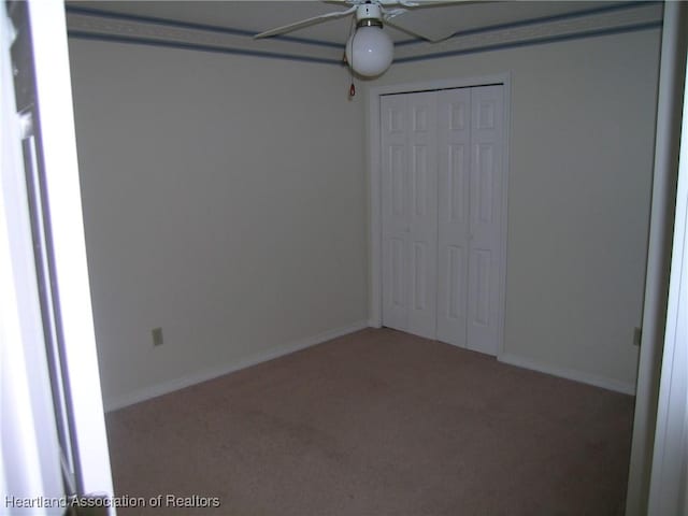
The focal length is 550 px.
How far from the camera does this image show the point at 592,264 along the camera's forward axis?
3.65m

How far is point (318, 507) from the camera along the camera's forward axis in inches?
100

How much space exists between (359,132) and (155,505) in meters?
3.30

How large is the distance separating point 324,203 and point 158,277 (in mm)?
1527

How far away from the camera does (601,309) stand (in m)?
3.66

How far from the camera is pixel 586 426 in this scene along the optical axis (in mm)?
3209

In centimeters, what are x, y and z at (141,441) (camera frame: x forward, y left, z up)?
(313, 116, -105)

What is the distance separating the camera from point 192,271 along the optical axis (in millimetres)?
3814

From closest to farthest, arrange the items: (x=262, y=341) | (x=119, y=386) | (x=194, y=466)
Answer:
(x=194, y=466) < (x=119, y=386) < (x=262, y=341)

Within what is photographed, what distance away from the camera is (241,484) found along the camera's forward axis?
8.95ft

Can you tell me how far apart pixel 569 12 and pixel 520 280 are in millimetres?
1807

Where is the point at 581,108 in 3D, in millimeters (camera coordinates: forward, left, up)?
(3539, -1538, 973)

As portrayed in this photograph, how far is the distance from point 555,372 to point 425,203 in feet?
5.42

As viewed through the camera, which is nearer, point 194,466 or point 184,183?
point 194,466

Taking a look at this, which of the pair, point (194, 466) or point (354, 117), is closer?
point (194, 466)

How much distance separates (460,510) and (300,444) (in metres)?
0.98

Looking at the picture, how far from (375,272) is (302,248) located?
84cm

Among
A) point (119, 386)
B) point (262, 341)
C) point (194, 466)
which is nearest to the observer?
point (194, 466)

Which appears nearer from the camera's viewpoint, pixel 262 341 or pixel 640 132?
pixel 640 132

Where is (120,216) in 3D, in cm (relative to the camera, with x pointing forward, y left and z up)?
(342, 140, 26)

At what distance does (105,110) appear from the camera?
10.7 feet

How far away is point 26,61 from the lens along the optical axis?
62cm

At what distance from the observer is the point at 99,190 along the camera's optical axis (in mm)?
3312
